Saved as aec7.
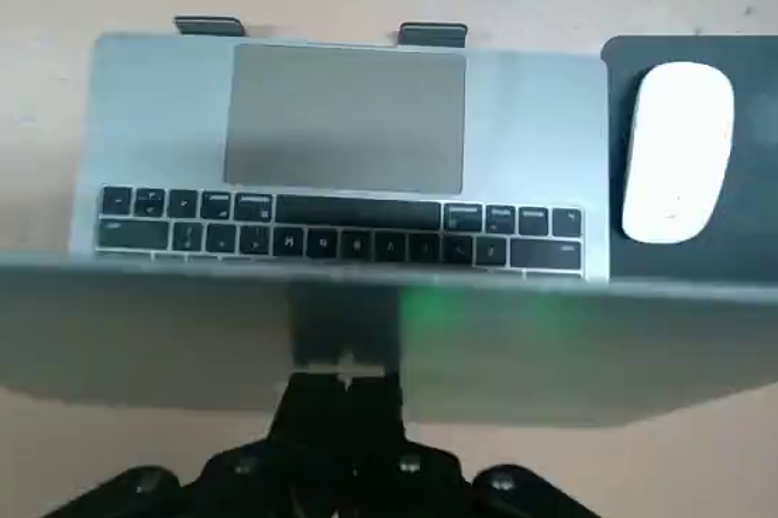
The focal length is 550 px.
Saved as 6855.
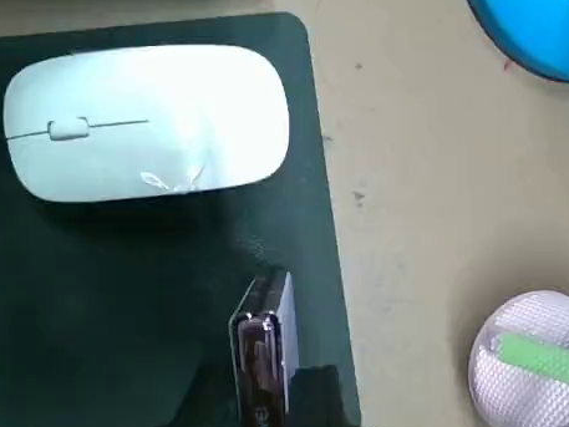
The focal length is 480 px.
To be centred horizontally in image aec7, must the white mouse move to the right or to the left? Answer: left
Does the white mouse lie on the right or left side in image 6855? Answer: left
